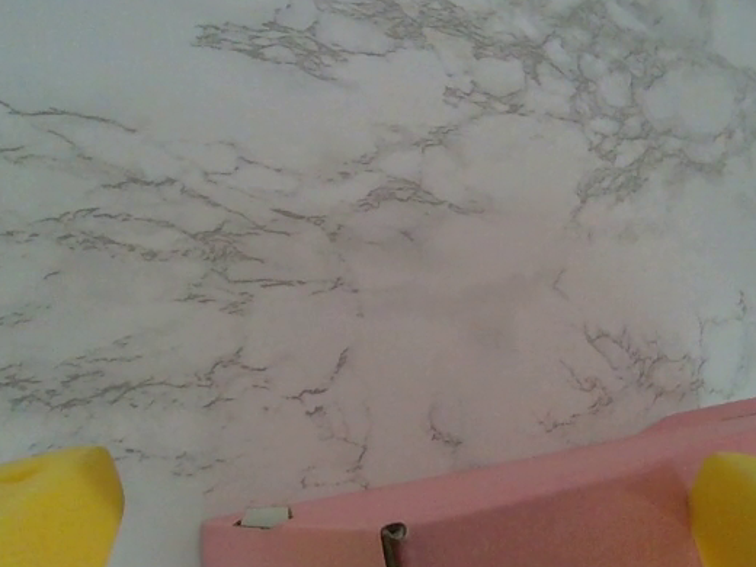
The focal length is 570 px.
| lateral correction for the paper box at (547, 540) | right |
